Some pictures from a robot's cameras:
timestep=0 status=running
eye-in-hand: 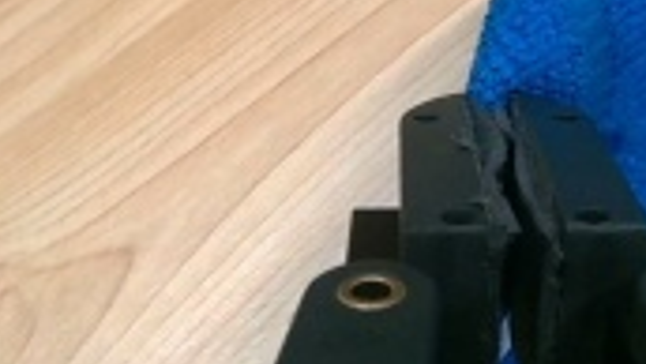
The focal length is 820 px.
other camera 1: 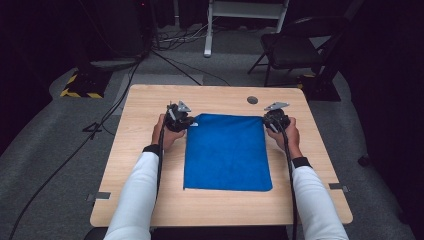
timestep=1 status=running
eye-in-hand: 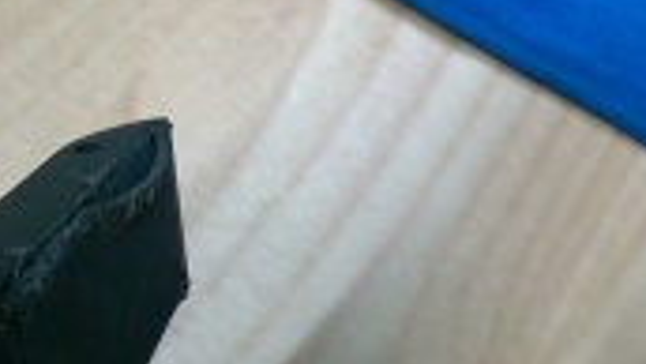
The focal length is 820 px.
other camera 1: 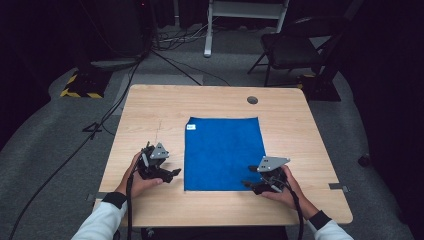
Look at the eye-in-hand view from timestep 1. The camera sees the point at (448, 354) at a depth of 12 cm.
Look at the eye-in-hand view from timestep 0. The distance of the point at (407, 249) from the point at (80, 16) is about 13 cm.
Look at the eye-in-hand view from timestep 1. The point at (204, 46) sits 15 cm from the camera.
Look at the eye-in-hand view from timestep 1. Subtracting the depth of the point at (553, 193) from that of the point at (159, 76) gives 2 cm.
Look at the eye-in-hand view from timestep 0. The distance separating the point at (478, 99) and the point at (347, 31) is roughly 6 cm.
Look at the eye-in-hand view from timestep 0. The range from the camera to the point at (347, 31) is 18 cm.
